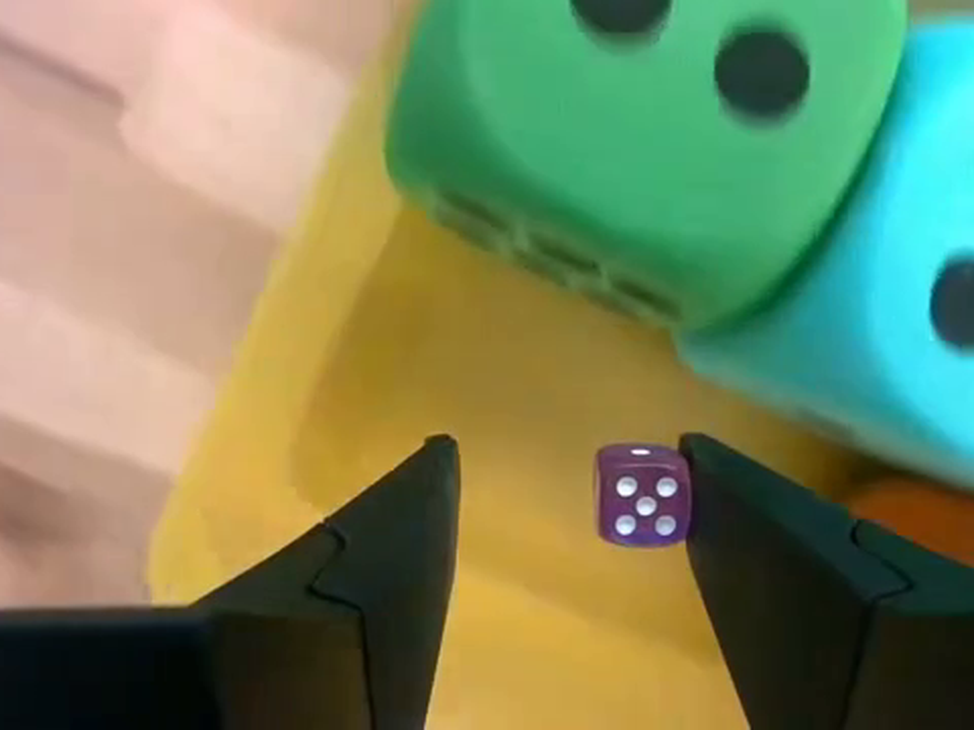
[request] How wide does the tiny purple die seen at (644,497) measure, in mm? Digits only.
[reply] 14
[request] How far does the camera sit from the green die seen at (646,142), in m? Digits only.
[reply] 0.109
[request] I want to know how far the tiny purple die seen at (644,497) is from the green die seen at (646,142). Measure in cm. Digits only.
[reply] 5.7
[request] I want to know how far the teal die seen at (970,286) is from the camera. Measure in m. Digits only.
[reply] 0.118
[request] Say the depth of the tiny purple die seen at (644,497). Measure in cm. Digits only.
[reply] 9.8
